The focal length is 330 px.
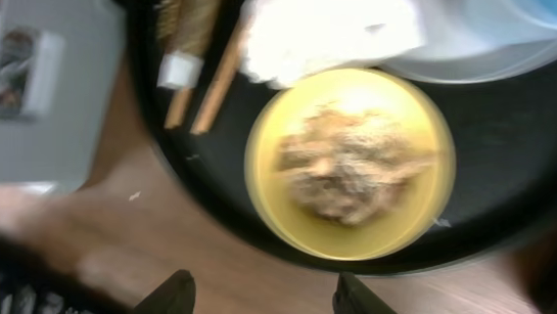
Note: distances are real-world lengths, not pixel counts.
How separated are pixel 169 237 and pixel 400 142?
0.684ft

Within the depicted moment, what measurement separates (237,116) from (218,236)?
0.345 ft

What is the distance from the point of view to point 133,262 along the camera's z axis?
0.300 m

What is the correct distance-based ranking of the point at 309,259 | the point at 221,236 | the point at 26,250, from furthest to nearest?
the point at 26,250
the point at 221,236
the point at 309,259

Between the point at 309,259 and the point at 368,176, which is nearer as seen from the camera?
the point at 368,176

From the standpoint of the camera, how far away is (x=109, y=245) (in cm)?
30.3

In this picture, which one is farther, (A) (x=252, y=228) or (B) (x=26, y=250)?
(B) (x=26, y=250)

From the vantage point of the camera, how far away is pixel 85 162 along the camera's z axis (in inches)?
11.32

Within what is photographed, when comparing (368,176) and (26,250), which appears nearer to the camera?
(368,176)

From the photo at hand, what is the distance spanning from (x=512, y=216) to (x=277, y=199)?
16.3cm

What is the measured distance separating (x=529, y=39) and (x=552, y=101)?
0.044m

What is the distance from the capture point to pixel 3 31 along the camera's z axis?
189mm

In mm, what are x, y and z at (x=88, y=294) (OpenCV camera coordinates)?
(-188, 135, 312)

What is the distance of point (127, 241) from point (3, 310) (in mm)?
136

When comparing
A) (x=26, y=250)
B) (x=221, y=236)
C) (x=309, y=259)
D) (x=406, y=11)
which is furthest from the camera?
(x=26, y=250)

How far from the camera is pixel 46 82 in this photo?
228 mm

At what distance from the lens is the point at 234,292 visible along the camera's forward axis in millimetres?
286

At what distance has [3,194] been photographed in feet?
1.045

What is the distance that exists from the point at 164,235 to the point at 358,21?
0.762 ft

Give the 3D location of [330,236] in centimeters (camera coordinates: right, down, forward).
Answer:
(3.5, 5.5, 22.8)

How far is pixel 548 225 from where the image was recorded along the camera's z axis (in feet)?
0.721

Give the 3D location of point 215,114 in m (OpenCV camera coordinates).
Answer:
(-0.051, -0.035, 0.267)

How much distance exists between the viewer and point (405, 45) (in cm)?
21.7
